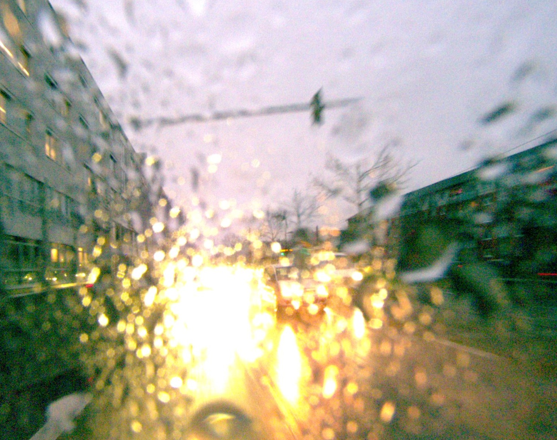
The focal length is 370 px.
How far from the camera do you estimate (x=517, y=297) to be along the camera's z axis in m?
18.0

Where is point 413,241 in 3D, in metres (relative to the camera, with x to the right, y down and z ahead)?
(26.41, 5.22, 84.97)

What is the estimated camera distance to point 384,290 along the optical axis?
1873cm

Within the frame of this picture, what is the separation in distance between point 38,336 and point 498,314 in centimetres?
1278

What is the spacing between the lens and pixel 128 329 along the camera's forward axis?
9.70 meters

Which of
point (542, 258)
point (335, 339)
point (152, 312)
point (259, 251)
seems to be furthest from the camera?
point (259, 251)

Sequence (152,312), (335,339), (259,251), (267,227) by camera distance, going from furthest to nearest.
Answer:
(259,251) → (267,227) → (152,312) → (335,339)

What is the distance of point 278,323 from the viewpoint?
12.7m

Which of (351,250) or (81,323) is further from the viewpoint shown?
(351,250)

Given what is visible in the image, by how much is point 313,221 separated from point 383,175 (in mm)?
13708

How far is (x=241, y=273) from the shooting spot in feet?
123

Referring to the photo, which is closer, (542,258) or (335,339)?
(335,339)

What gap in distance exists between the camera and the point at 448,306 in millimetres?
13894

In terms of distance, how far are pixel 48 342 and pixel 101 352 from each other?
5.86ft

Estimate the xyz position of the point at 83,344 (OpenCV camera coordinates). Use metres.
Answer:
(-4.77, 3.03, 7.96)

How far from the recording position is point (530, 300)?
1656 centimetres

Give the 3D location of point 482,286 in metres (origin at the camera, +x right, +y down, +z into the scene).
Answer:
(11.38, 4.10, 24.39)

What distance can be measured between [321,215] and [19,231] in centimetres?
2413

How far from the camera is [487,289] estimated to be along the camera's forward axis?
72.5 feet

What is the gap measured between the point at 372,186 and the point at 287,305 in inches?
411

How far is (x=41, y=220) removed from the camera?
19.6 metres

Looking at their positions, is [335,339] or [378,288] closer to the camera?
[335,339]

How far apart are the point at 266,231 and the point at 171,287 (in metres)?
22.5
